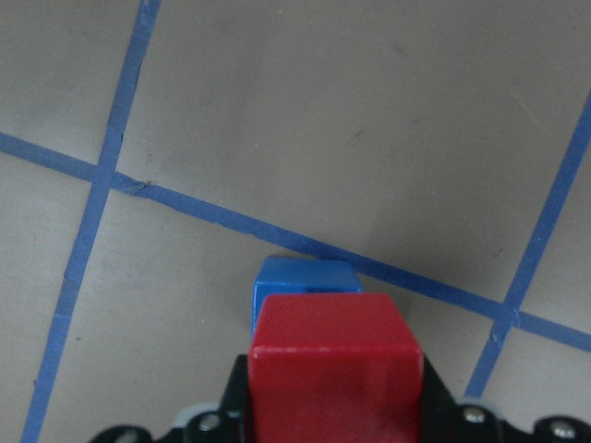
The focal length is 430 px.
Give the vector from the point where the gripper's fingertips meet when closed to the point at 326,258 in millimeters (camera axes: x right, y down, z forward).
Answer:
(3, -37, 79)

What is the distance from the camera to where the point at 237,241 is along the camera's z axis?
0.783 ft

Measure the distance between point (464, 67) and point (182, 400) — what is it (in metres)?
0.24

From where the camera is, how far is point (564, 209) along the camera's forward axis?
0.23 m

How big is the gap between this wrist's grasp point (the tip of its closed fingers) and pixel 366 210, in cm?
10.3

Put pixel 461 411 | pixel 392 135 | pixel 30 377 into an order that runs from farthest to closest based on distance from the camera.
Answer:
pixel 30 377 > pixel 392 135 > pixel 461 411

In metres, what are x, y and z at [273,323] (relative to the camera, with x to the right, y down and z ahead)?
(-0.009, 0.035, 0.141)

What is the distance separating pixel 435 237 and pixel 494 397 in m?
0.10

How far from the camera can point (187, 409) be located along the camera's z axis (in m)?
0.25

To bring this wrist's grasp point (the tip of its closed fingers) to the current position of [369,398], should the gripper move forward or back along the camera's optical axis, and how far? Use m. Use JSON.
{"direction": "back", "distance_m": 0.036}

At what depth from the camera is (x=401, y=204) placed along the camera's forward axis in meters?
0.23

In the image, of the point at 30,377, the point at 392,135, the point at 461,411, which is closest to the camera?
the point at 461,411

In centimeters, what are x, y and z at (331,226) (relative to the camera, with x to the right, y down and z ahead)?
(1.7, 0.4, 23.7)

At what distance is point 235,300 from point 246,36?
0.472 feet

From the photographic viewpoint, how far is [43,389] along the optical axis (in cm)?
25.2

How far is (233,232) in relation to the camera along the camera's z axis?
238mm

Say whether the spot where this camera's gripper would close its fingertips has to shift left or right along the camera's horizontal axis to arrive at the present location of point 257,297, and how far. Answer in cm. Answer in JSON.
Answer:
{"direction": "left", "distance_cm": 3.1}

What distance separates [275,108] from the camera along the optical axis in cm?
22.9

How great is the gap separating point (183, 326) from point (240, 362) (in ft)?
0.36

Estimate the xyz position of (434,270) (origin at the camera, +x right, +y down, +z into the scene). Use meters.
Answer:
(0.075, 0.029, 0.240)

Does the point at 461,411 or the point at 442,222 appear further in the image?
the point at 442,222

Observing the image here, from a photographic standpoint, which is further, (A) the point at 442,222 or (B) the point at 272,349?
(A) the point at 442,222

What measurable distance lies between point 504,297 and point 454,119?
0.341 ft

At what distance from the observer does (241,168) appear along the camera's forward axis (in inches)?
9.18

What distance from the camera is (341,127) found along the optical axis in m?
0.23

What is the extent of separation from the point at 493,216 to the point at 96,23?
23.7 centimetres
